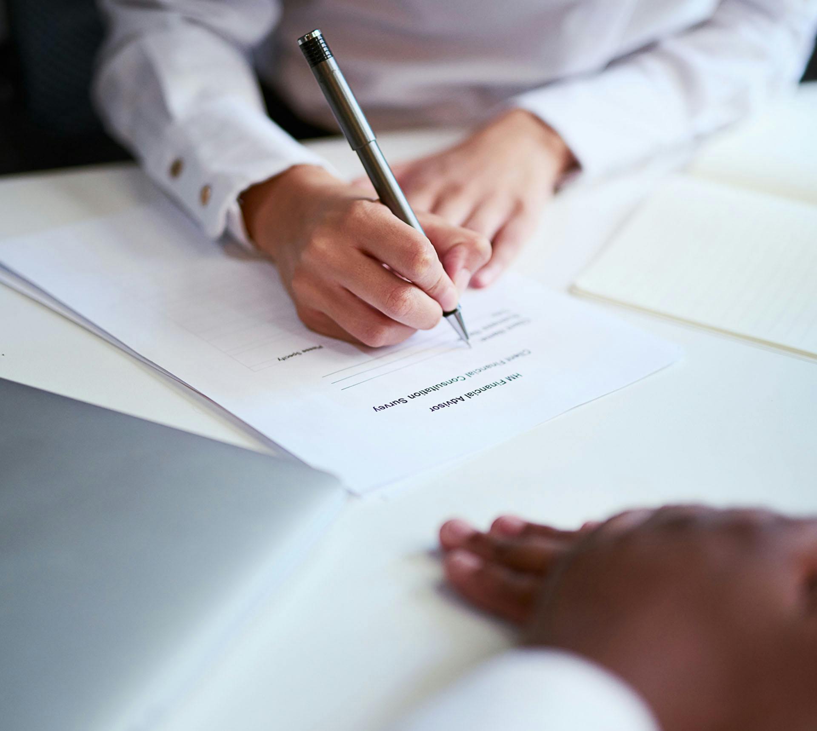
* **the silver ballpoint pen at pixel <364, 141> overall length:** 13 centimeters
